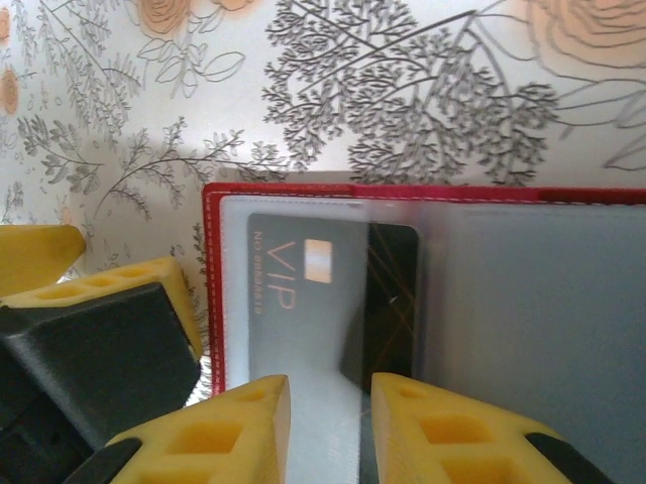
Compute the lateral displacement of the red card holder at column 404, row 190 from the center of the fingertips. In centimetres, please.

1.8cm right

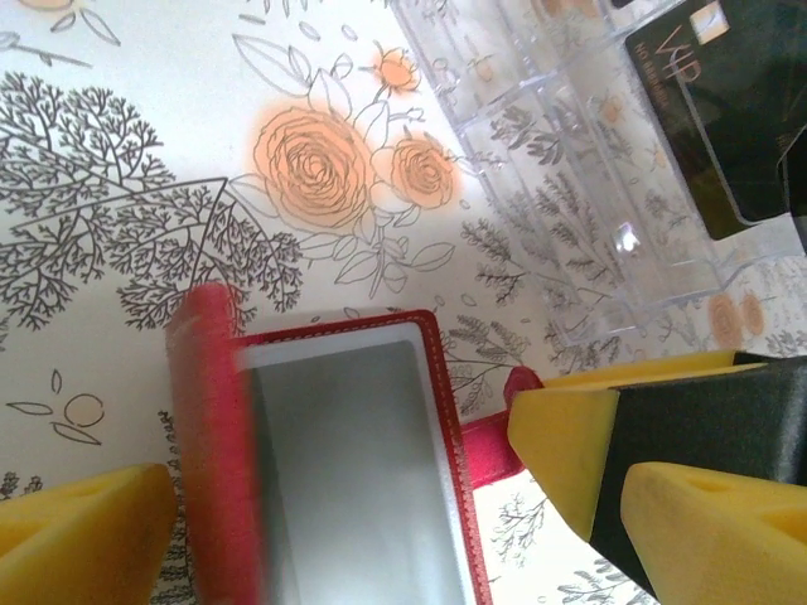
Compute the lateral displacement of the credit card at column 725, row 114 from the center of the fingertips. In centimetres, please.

11.3cm right

